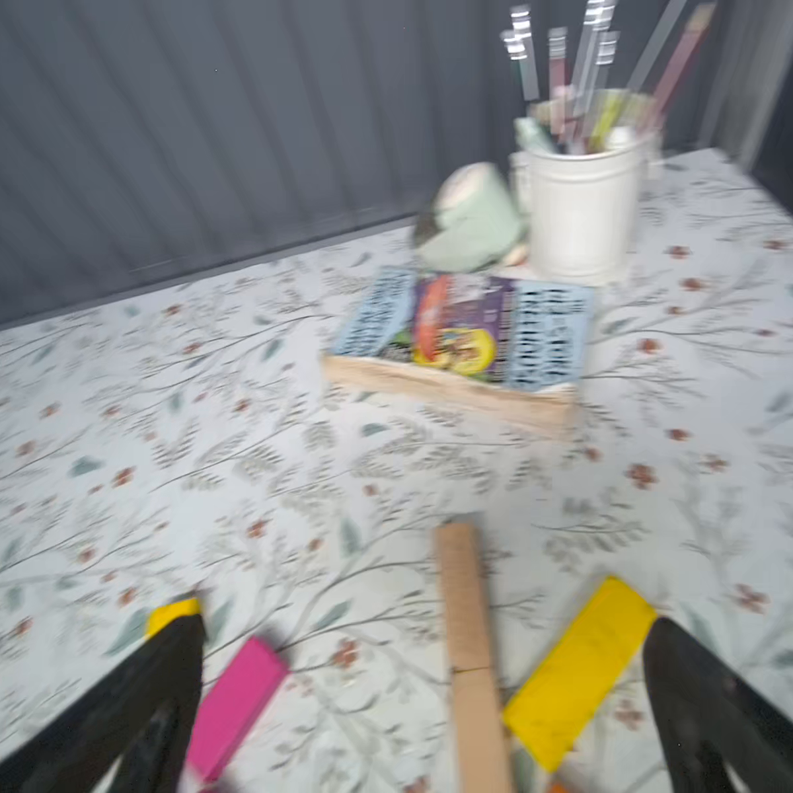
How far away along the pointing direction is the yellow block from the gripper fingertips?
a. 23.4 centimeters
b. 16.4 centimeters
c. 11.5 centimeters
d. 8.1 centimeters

d

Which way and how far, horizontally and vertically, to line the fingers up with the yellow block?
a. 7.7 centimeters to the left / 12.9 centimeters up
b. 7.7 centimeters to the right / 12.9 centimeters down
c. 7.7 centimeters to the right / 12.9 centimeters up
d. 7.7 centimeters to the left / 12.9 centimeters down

b

